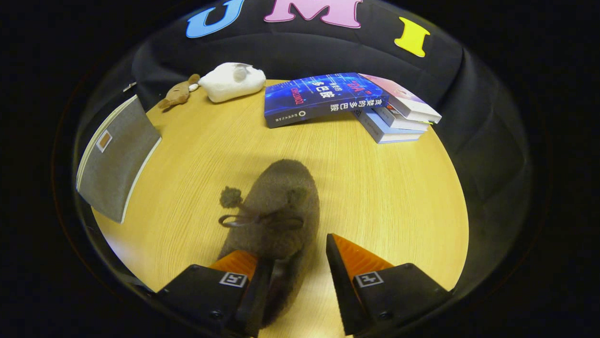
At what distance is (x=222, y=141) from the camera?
0.286 meters

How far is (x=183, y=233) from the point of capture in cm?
17.2

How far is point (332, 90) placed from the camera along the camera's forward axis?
0.294 m

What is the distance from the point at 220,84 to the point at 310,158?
0.335 m

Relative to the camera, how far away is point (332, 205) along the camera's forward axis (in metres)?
0.214

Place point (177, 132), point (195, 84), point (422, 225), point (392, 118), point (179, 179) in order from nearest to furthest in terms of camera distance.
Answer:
point (422, 225), point (179, 179), point (392, 118), point (177, 132), point (195, 84)

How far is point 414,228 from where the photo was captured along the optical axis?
18.8 cm

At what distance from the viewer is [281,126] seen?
1.035 ft

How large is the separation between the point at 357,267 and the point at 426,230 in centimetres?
21.1

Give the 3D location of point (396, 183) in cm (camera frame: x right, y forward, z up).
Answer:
(17.2, 24.1, -2.7)

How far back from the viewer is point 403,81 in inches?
18.59

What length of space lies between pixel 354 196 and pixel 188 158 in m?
0.317

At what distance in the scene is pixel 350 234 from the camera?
0.187 m

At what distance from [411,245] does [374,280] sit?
18.6 centimetres

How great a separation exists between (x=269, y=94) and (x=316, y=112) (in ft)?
0.447

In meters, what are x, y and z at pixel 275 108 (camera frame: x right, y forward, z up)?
(-0.049, 0.287, 0.137)

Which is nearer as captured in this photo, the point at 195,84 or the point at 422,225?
the point at 422,225

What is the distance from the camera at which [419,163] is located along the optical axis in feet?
0.901

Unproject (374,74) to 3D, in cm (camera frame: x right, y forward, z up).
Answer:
(30.2, 48.0, 45.4)

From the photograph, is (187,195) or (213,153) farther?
(213,153)

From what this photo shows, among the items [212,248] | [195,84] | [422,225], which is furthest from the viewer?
[195,84]

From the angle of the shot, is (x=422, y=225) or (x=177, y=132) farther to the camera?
(x=177, y=132)

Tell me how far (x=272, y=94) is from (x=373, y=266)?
1.279ft
